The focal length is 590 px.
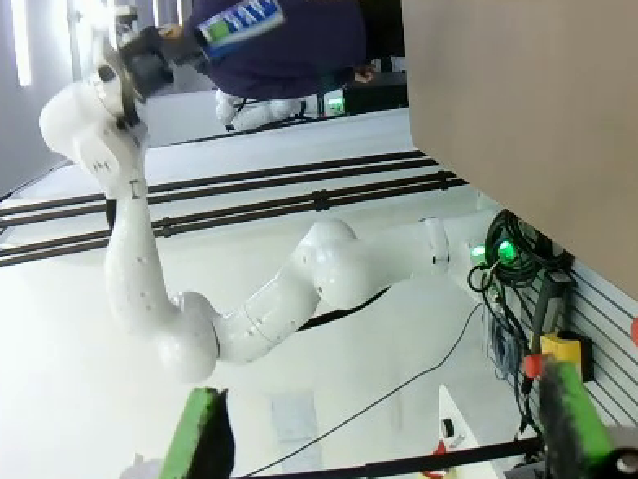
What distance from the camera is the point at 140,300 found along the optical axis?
99.7cm

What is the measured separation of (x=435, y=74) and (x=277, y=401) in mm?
1611

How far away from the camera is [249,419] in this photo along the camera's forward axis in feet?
7.467

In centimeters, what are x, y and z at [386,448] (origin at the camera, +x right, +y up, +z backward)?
(27.1, -89.0, -237.3)

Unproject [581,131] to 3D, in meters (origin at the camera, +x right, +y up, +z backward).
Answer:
(0.271, 0.113, -0.558)

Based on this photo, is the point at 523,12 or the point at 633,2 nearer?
the point at 633,2

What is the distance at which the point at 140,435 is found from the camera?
224.7 centimetres

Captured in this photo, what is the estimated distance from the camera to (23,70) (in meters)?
2.997

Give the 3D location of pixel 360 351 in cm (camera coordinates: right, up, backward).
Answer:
(15.6, -43.2, -223.8)

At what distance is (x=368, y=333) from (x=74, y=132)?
155.9 centimetres

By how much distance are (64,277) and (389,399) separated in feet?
4.464

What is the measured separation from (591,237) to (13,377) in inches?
88.80

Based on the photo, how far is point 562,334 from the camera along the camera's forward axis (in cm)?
89.9

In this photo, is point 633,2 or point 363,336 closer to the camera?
point 633,2

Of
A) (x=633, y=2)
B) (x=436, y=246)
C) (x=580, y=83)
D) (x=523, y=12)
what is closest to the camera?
(x=633, y=2)

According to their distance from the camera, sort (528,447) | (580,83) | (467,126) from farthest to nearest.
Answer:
(467,126) > (528,447) > (580,83)

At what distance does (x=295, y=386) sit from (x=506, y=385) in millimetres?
1121

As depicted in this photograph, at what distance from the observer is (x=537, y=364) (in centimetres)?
85.4

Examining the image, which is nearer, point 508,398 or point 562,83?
point 562,83

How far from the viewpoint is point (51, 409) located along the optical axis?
2179 mm

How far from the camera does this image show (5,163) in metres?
2.806

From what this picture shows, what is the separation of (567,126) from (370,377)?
1826mm

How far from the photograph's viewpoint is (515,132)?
0.721 metres
